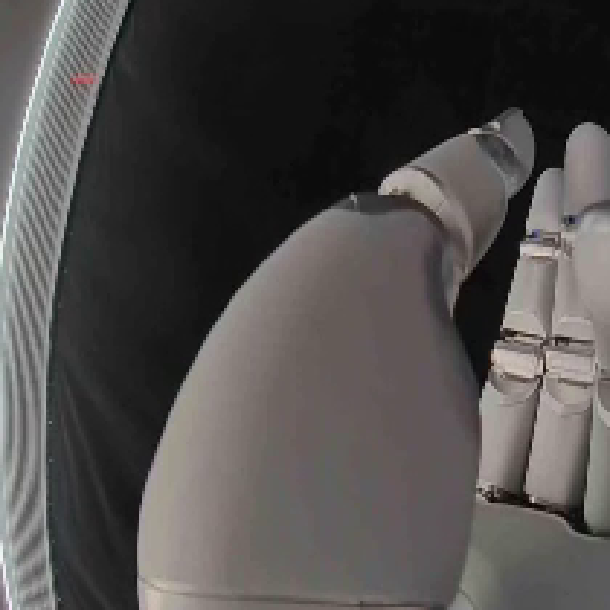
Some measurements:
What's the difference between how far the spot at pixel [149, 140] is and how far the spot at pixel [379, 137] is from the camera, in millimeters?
396
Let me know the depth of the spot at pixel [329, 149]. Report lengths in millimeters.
667
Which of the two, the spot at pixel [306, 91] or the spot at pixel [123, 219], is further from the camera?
spot at pixel [123, 219]
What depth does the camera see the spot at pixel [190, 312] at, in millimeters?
848
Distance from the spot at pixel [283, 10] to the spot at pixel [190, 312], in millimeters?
541
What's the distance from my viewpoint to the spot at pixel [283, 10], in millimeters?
770
